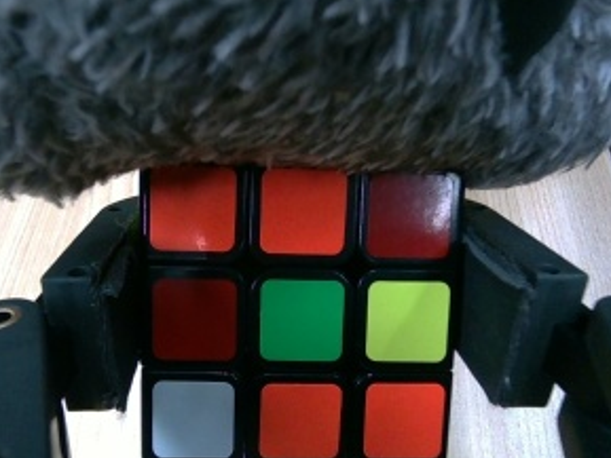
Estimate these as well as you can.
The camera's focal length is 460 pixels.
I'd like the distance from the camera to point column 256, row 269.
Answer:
Somewhere near 8 centimetres.
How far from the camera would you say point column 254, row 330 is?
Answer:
Roughly 8 centimetres from the viewpoint.
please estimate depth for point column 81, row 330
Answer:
Its depth is about 7 centimetres.
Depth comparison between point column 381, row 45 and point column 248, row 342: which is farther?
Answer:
That's point column 248, row 342.
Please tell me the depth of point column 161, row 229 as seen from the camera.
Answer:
8 centimetres.
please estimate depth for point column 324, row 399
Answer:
About 9 centimetres.
